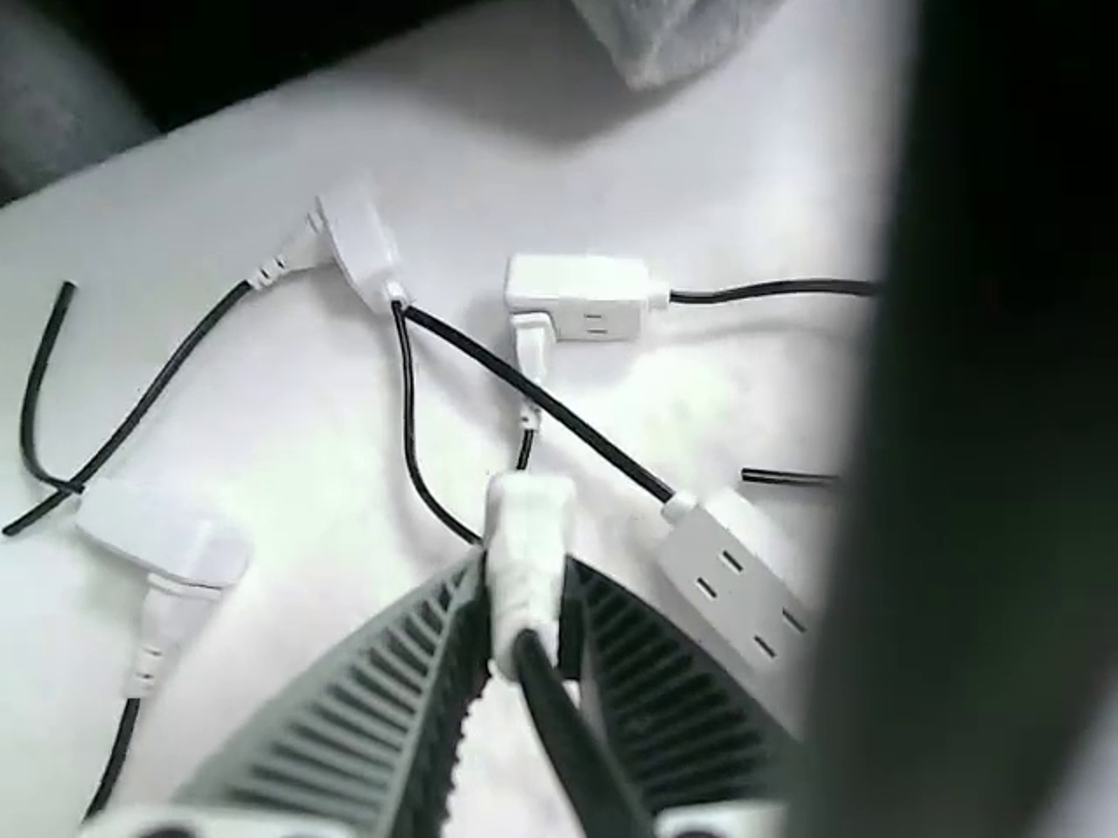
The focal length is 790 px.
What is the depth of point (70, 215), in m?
0.29
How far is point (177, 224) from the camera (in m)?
0.28
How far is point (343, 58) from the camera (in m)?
0.29
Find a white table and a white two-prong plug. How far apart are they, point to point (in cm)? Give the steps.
White table: at (264, 402), depth ≈ 25.6 cm
White two-prong plug: at (528, 514), depth ≈ 12.4 cm
Gap in the image plane ≈ 9.0 cm
Depth gap = 25.6 - 12.4 = 13.2 cm
Total distance = √(gap in the image plane² + depth gap²) = √(9.0² + 13.2²) = 16.0 cm
